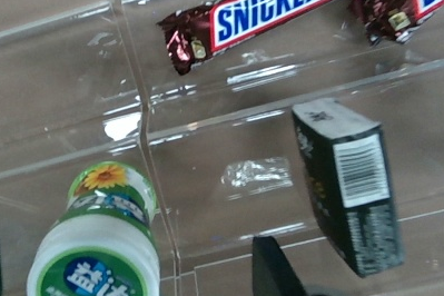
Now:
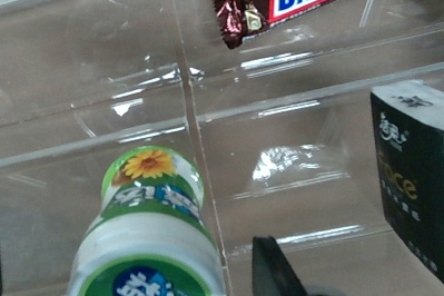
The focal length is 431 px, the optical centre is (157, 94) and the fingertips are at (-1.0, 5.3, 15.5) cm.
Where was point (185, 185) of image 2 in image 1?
[135, 193]
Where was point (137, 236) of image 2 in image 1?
[82, 232]
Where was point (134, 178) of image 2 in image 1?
[90, 189]
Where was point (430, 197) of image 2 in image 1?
[332, 195]
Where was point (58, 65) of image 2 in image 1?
[34, 93]
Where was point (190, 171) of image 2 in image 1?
[142, 182]
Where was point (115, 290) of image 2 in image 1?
[65, 278]
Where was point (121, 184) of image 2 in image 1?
[80, 194]
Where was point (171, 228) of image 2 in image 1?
[112, 226]
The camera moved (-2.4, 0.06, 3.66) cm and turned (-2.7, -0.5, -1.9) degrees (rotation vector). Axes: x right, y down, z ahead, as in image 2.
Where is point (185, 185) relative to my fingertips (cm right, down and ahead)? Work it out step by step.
Match in image 1: (135, 193)
Lens distortion: small
Without the rotation = (135, 193) rotated by (2.7, 0.5, 1.9) degrees = (136, 171)
Disparity in x = 136 - 185 = -49 px
Pixels from centre = 136 - 157 = -21 px
Depth = (focal length * move right - pixels from centre * move ahead) / disparity = (431 * (-2.4) - (-21) * 3.66) / (-49) = (-1034.4 - (-76.86)) / (-49) = -957.54 / (-49) = 19.5 cm
Right of the camera = (x - centre x) * depth / focal length = (185 - 157) * 19.5 / 431 = 1.3 cm
Down from the camera = (y - centre y) * depth / focal length = (185 - 94) * 19.5 / 431 = 4.1 cm
From the fingertips = (right, down, depth) - fingertips = (1.3, 4.1, 19.5) - (-1.0, 5.3, 15.5) = (2.3, -1.2, 4.0) cm
Would closing now pinch that exact spot? no
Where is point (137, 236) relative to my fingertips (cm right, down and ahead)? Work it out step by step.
Match in image 1: (82, 232)
Lens distortion: small
Without the rotation = (82, 232) rotated by (2.7, 0.5, 1.9) degrees = (83, 207)
Disparity in x = 83 - 137 = -54 px
Pixels from centre = 83 - 157 = -74 px
Depth = (focal length * move right - pixels from centre * move ahead) / disparity = (431 * (-2.4) - (-74) * 3.66) / (-54) = (-1034.4 - (-270.84)) / (-54) = -763.56 / (-54) = 14.1 cm
Right of the camera = (x - centre x) * depth / focal length = (137 - 157) * 14.1 / 431 = -0.7 cm
Down from the camera = (y - centre y) * depth / focal length = (236 - 94) * 14.1 / 431 = 4.6 cm
From the fingertips = (right, down, depth) - fingertips = (-0.7, 4.6, 14.1) - (-1.0, 5.3, 15.5) = (0.3, -0.7, -1.4) cm
Would closing now pinch that exact spot? yes
